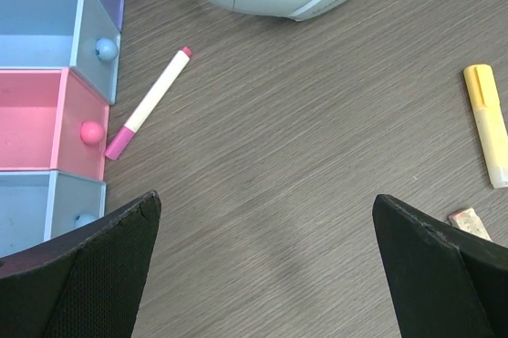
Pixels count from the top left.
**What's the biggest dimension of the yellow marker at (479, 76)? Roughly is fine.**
11 cm

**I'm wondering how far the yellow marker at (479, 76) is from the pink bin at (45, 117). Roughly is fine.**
40 cm

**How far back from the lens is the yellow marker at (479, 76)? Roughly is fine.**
33 cm

